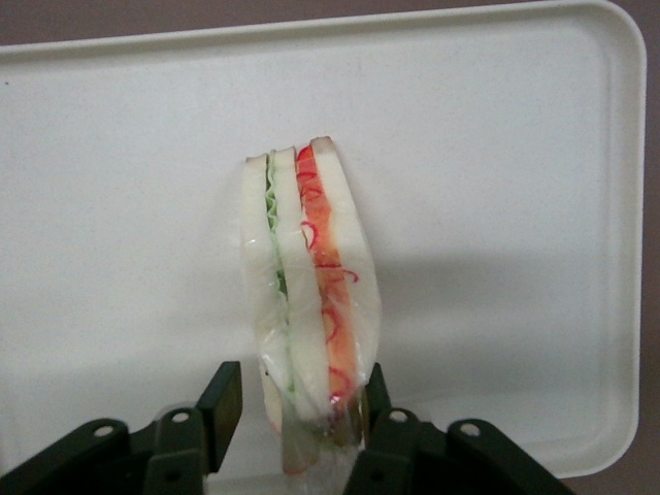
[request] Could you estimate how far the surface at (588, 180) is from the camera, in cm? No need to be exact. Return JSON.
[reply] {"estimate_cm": 22}
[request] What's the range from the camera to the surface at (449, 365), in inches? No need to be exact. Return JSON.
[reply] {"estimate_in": 9}
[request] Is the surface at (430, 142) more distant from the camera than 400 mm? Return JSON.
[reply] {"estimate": false}
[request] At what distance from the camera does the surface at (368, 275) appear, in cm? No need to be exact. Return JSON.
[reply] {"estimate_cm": 16}
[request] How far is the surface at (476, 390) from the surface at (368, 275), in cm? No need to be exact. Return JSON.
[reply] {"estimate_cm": 13}
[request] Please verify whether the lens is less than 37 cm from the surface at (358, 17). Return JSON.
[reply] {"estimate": true}
